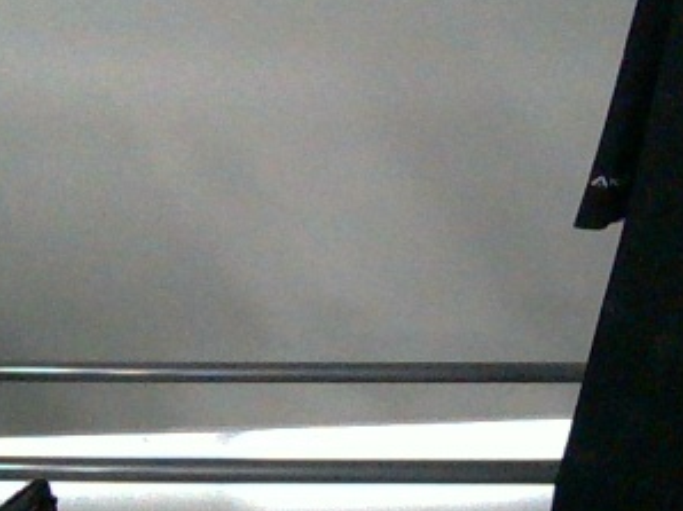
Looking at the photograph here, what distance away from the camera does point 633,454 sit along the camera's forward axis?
762 millimetres

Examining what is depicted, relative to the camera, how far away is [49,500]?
4.01 inches

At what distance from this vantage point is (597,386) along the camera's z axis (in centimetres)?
76.8

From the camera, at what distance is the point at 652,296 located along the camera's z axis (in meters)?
0.708

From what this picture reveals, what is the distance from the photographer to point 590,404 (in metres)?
0.778

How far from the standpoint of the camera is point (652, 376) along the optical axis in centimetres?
72.8

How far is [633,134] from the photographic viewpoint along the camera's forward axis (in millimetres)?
694

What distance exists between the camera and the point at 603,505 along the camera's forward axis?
79.5 cm
